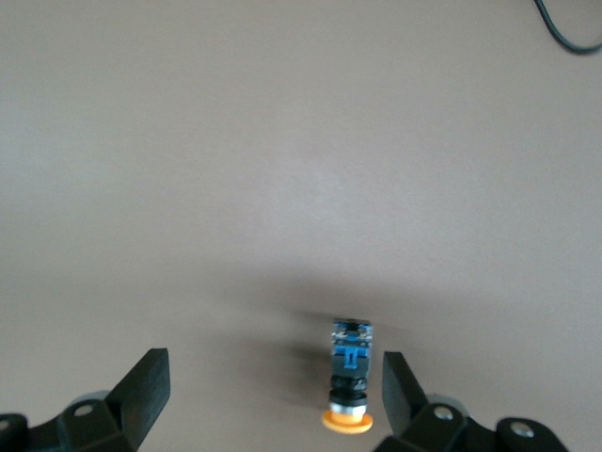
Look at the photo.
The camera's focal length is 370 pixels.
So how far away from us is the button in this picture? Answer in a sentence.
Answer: The camera is 27.0 cm from the button.
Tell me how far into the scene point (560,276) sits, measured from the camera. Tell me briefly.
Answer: Approximately 29.0 cm.
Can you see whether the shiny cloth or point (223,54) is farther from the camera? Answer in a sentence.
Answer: I can't see the shiny cloth here.
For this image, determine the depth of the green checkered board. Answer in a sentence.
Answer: This image doesn't seem to have a green checkered board in it.
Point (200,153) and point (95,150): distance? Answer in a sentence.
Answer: I get 10.2 cm.
